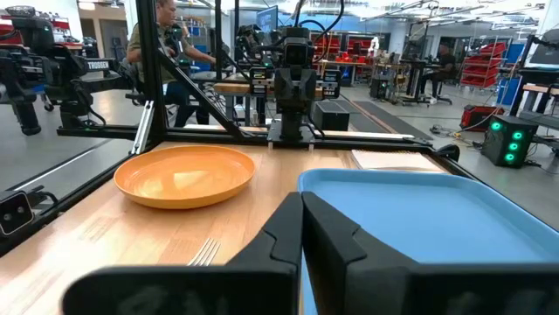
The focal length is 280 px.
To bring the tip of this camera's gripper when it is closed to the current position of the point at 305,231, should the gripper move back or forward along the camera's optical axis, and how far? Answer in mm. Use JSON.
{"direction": "back", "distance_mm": 21}

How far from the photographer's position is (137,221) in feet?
1.343

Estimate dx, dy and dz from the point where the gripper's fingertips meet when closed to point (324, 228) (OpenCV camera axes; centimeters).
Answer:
(0.2, 0.1, -3.3)

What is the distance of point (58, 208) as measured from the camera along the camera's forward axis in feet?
1.380

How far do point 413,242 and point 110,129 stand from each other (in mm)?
828

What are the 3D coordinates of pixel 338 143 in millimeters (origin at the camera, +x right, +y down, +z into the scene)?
(161, -38, 763)

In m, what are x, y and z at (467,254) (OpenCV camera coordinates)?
(0.248, 0.126, 0.366)

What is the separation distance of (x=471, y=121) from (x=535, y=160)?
0.965 m

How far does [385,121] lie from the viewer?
13.131 feet

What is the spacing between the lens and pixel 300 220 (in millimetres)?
78

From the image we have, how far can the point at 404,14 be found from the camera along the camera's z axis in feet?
16.595

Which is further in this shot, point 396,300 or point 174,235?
point 174,235

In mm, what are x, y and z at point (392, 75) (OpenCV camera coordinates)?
(2134, -1543, 5257)

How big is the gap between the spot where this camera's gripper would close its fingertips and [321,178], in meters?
0.449

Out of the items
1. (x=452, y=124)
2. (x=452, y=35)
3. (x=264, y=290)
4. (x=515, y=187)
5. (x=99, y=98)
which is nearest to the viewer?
(x=264, y=290)

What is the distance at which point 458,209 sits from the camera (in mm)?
475

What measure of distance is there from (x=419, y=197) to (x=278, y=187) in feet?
0.854

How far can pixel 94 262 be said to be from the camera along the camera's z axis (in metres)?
0.328

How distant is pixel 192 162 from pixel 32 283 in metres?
0.352

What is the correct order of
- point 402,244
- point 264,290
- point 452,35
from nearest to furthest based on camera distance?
point 264,290 < point 402,244 < point 452,35

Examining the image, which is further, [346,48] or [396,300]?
[346,48]

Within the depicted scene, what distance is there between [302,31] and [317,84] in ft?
0.393

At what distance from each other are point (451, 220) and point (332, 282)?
459mm

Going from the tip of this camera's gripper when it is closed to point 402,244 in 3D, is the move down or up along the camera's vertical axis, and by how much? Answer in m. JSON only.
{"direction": "down", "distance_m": 0.100}

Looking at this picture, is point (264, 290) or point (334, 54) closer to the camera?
point (264, 290)

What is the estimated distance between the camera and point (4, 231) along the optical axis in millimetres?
339

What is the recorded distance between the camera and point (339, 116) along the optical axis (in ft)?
7.939
